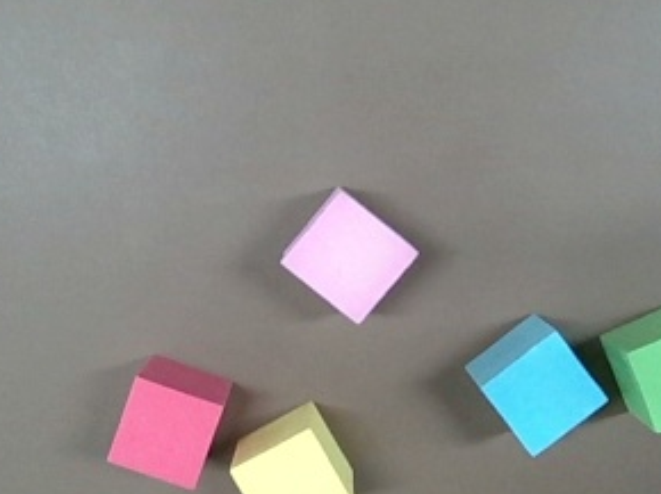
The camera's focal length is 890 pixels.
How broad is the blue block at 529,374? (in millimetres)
about 60 mm
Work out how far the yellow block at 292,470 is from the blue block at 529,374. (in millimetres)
about 163 mm
